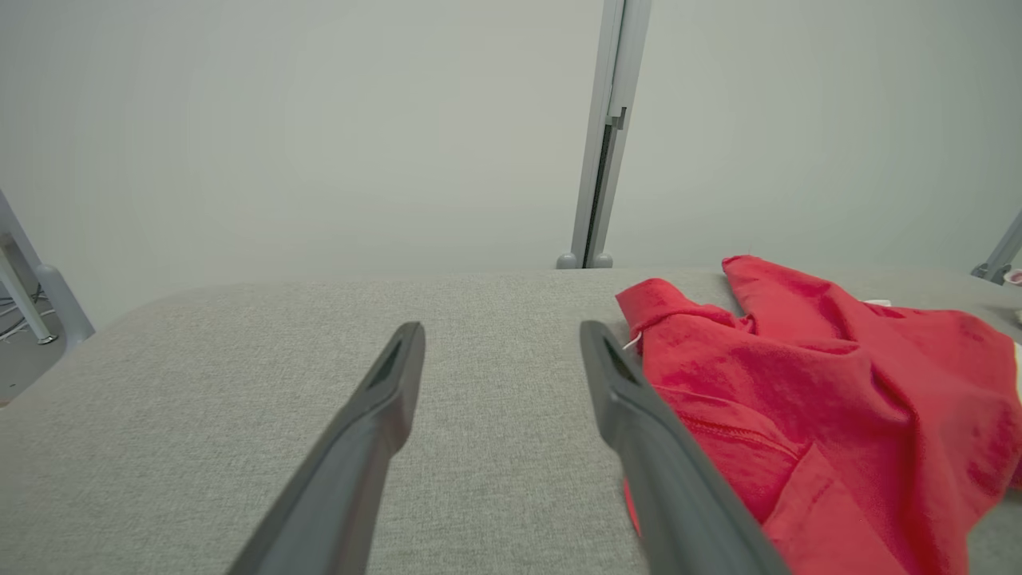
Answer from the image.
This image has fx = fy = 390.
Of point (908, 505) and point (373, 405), point (908, 505) is lower.
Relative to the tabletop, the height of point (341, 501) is 13 centimetres.
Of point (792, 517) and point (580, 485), point (580, 485) is lower.
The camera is 19 centimetres above the tabletop.
